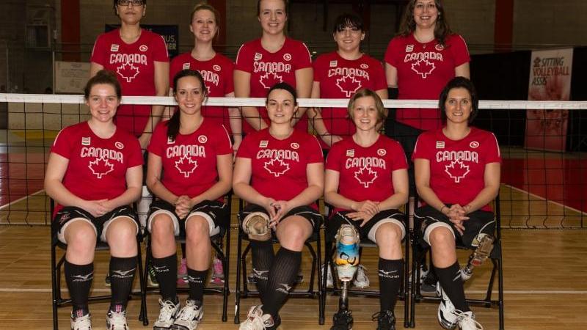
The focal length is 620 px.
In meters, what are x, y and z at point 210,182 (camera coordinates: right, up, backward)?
(-0.47, -0.10, -3.47)

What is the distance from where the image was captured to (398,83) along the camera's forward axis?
4.05m

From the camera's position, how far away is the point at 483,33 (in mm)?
16938

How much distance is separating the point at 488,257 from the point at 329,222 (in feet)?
2.82

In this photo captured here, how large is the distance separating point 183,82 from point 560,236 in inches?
152

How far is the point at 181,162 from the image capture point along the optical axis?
11.3 ft

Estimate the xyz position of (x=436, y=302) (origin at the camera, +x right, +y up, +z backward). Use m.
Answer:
(0.86, -0.82, -3.69)

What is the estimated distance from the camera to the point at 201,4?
4070 millimetres

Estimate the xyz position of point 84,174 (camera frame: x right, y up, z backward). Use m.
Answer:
(-1.10, -0.05, -3.25)

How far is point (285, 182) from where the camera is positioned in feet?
11.2

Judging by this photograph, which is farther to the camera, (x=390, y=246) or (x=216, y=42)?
(x=216, y=42)

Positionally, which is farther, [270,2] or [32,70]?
[32,70]

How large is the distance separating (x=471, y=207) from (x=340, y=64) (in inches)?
51.9

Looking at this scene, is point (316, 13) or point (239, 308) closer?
point (239, 308)

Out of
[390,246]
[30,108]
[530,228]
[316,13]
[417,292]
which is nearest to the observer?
[390,246]

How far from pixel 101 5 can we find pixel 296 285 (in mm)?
14306

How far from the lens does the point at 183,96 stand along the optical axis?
3.43 m

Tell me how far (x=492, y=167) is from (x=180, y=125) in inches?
68.8

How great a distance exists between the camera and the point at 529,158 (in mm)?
12859

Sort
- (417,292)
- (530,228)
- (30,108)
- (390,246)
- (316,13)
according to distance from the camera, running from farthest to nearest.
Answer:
(316,13), (30,108), (530,228), (417,292), (390,246)

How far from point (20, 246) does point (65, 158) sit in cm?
216

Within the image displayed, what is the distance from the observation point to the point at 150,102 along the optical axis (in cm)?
387

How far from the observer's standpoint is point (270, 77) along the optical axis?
401 cm
